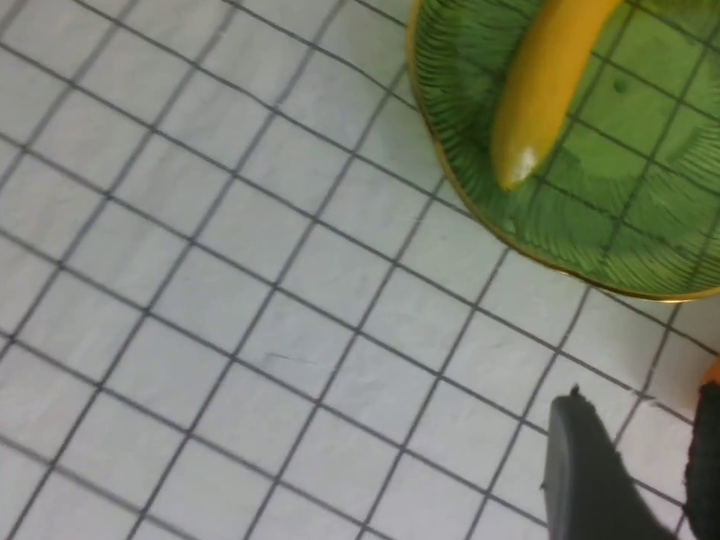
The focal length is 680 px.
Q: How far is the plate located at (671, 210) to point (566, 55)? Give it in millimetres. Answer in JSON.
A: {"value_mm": 110}
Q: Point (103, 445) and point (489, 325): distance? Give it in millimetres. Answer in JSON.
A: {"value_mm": 200}
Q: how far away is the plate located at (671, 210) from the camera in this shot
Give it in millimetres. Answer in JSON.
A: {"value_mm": 373}
